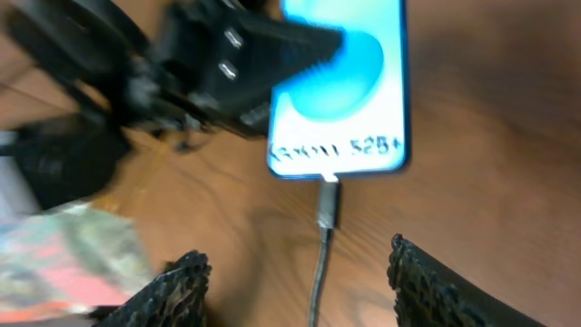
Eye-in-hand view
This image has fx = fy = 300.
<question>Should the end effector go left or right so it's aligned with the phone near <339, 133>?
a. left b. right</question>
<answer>b. right</answer>
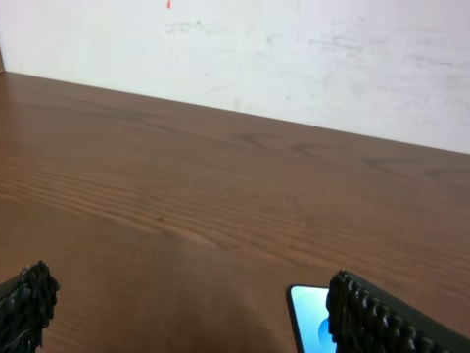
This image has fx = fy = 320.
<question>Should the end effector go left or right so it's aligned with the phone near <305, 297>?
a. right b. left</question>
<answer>a. right</answer>
